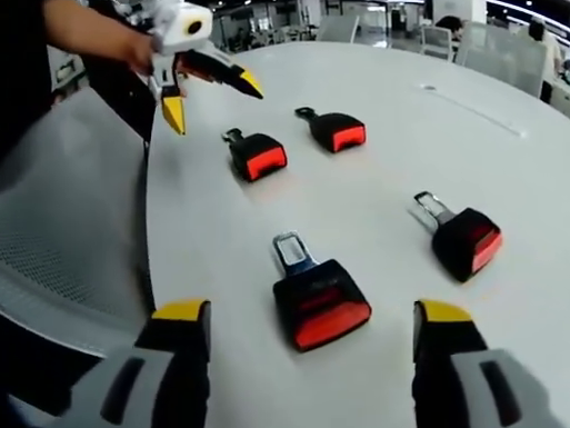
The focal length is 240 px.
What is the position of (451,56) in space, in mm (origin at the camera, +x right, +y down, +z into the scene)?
(2006, -1911, 1819)

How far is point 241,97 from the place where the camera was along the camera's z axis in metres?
0.499

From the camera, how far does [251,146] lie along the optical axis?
247mm

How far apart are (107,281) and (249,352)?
0.442 feet

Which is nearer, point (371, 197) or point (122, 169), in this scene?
point (371, 197)

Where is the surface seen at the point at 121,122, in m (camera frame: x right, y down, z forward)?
(-0.334, -0.176, 0.363)

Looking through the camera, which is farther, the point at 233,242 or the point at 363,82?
the point at 363,82

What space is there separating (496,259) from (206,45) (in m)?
0.413

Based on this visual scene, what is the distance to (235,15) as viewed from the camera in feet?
14.822

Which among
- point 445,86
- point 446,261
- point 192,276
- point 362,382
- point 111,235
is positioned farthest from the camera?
point 445,86

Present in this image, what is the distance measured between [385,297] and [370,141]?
20.7 cm

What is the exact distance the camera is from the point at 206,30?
21.9 centimetres

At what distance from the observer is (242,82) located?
10.34 inches

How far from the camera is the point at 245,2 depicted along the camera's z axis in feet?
14.094

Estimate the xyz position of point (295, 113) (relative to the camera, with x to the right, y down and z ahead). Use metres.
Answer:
(0.015, -0.169, 0.372)

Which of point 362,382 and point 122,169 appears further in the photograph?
point 122,169

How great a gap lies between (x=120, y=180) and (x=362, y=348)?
13.78 inches

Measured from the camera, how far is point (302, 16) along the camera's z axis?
4.376 metres

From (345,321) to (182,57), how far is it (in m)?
0.352

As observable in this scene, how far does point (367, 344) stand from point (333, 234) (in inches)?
3.59

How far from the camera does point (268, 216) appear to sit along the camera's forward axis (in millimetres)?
211

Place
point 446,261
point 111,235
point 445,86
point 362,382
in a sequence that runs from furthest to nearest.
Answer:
point 445,86, point 111,235, point 446,261, point 362,382

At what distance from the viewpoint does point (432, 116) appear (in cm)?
31.7
